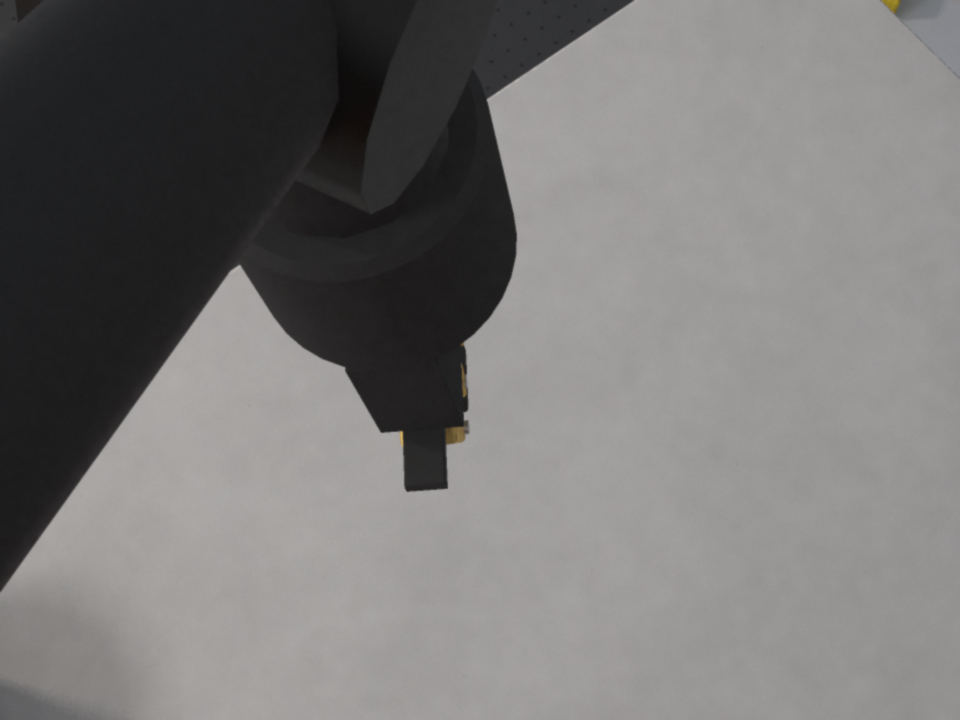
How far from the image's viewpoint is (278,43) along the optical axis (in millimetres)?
299

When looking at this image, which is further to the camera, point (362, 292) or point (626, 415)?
point (626, 415)

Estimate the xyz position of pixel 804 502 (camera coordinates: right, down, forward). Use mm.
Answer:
(144, 63, 797)

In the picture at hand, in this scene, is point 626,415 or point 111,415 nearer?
point 111,415

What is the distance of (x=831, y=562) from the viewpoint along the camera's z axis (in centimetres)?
78.7

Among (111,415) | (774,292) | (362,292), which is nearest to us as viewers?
(111,415)

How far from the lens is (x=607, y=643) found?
769 millimetres

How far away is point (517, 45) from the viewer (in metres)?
1.895

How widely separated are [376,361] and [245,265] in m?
0.052

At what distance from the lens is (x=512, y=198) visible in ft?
2.793

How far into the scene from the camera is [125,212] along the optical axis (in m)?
0.252

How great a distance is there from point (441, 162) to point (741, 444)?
0.422 meters

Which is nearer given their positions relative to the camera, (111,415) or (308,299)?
(111,415)

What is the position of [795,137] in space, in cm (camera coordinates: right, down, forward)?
(15.3, -10.8, 87.0)

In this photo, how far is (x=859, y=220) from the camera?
0.854 m

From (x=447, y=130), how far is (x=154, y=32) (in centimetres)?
14.3

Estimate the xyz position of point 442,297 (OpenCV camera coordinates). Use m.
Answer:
(-0.009, -0.015, 0.438)

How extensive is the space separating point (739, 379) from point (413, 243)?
434 mm

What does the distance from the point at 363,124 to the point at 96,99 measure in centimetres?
7.1

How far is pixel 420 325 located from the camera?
44.6 centimetres

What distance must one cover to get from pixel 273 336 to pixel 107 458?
0.304ft

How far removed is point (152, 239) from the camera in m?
0.255

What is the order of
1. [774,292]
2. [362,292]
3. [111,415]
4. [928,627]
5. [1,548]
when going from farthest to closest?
[774,292]
[928,627]
[362,292]
[111,415]
[1,548]
